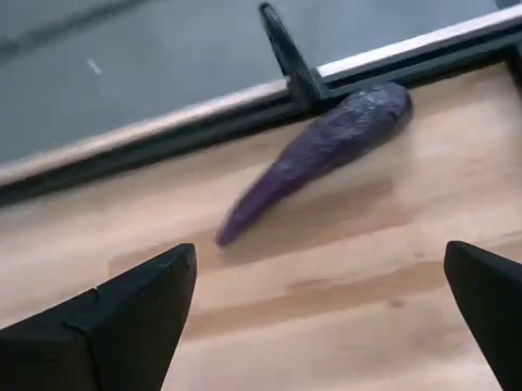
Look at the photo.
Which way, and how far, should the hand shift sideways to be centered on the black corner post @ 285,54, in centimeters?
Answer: left by 1.7 cm
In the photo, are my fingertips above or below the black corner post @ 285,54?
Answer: below
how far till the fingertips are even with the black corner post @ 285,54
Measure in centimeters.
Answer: 17.9 cm
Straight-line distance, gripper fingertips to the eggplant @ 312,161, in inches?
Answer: 5.3 in
